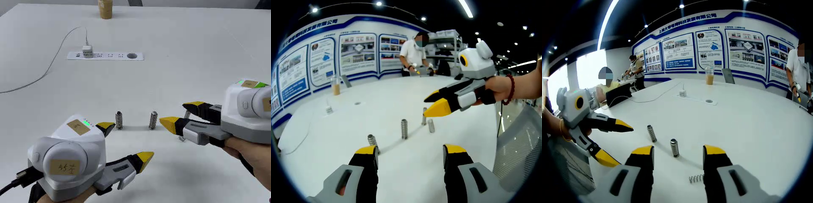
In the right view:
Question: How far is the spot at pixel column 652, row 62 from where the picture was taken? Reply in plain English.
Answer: The spot at pixel column 652, row 62 has a depth from the camera of 3146 millimeters.

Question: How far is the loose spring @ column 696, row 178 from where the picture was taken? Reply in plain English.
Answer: The loose spring @ column 696, row 178 has a depth from the camera of 130 millimeters.

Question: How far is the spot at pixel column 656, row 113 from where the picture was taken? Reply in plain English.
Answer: The spot at pixel column 656, row 113 has a depth from the camera of 391 millimeters.

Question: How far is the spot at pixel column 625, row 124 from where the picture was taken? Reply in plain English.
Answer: The spot at pixel column 625, row 124 has a depth from the camera of 181 millimeters.

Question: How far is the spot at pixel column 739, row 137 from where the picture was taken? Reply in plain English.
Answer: The spot at pixel column 739, row 137 has a depth from the camera of 214 millimeters.

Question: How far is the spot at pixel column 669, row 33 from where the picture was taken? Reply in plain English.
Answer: The spot at pixel column 669, row 33 has a depth from the camera of 2133 millimeters.

